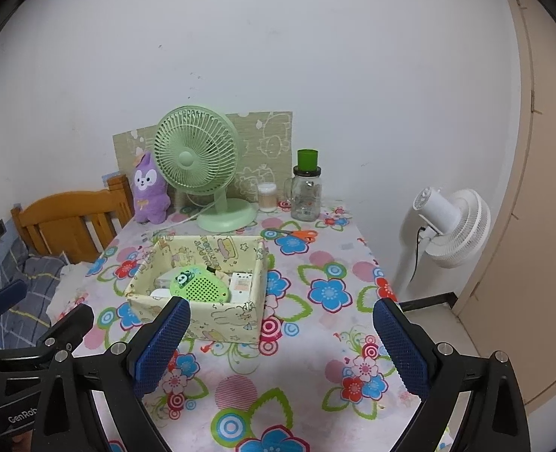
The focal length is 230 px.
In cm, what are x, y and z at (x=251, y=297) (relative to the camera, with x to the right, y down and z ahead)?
(-3.3, 8.8, 27.8)

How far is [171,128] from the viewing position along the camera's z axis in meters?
0.431

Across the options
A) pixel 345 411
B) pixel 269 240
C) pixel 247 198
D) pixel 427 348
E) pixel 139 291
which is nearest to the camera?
pixel 427 348

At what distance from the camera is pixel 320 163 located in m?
0.696

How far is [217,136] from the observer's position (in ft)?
1.430

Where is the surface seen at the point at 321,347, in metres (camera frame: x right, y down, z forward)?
(0.066, 0.180, 0.308)

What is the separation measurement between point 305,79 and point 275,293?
56.7 centimetres

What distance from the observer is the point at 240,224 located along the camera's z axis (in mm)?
609

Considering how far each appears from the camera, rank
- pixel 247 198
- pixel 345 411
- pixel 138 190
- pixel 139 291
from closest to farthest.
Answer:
pixel 345 411
pixel 139 291
pixel 138 190
pixel 247 198

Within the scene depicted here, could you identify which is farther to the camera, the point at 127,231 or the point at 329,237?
the point at 127,231

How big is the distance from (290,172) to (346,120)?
0.238m

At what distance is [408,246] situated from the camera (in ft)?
2.870

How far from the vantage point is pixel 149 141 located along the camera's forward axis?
622mm

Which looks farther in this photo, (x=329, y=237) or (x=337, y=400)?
(x=329, y=237)

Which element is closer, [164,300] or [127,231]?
[164,300]

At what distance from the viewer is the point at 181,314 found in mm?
101

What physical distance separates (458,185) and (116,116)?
1306 mm

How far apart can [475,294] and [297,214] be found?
1.179 metres

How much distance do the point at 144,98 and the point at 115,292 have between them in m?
0.561

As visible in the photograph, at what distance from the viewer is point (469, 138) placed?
63.3 cm

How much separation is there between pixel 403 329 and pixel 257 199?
69.0 cm

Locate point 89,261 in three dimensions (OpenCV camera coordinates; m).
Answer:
(-0.881, 0.152, 0.803)

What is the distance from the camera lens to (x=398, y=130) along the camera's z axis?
0.638 m
